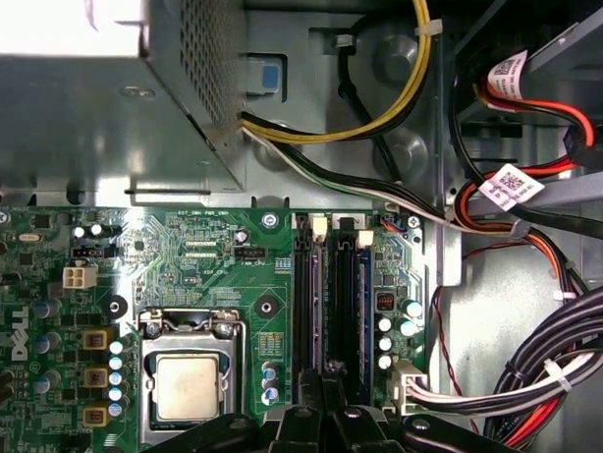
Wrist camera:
In camera coordinates, the processor at pixel (x=187, y=385) has a depth of 187 mm.
From the lens, the surface at (x=564, y=388) is about 143 mm away.
Relative to the camera, the metal power supply box at pixel (x=80, y=91) sits at a depth of 67 mm.
The camera is separated from the surface at (x=18, y=226) by 191 mm.
The real-world distance between the processor at pixel (x=187, y=385) and the surface at (x=245, y=311) is approximately 45 mm.
The surface at (x=406, y=319) lies at roughly 193 mm from the camera.
From the viewpoint of this photo, the surface at (x=176, y=275) is 194 mm away.
The range from the camera to the surface at (x=406, y=330) is 192 mm.
